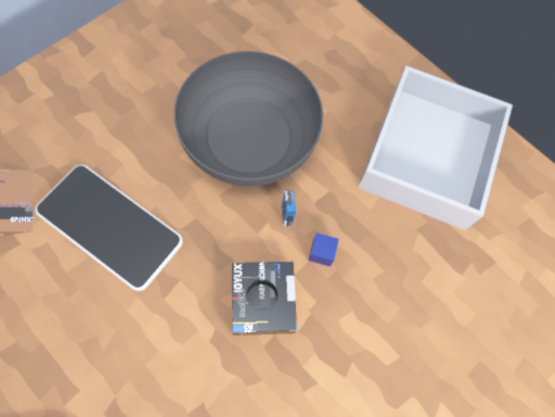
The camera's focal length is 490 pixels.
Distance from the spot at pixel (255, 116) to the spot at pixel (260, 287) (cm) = 21.4
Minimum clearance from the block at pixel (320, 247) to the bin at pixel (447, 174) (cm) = 8.0
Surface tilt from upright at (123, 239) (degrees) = 90
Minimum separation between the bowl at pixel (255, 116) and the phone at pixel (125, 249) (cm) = 7.4
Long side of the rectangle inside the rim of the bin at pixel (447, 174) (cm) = 14.7
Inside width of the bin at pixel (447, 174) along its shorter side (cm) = 12.6
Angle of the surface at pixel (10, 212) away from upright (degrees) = 69
